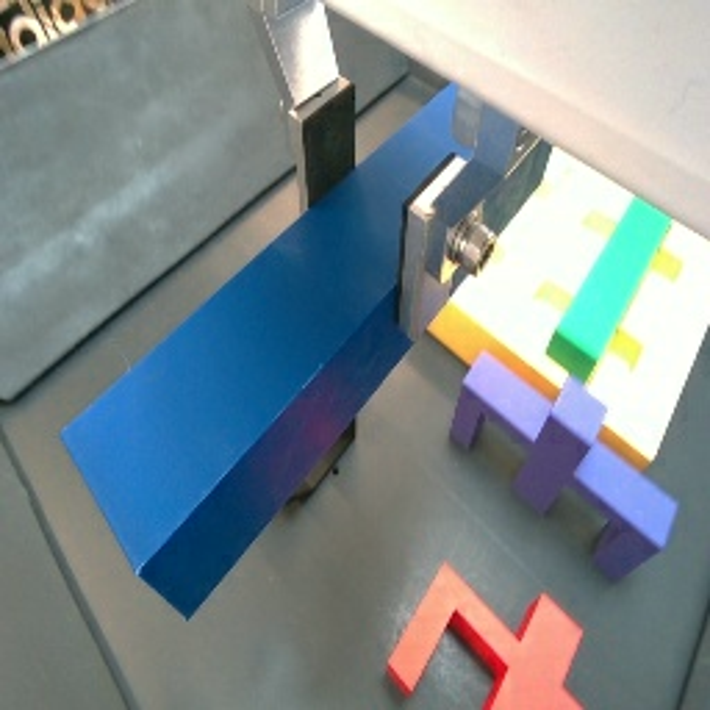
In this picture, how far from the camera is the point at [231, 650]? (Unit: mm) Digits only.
322
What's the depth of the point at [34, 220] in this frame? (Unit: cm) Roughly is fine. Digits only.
44
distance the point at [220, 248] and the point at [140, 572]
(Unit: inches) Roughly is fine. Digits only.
18
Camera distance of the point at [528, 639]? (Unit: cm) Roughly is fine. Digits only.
29
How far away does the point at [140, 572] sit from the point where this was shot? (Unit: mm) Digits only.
89
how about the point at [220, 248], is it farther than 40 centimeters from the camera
yes
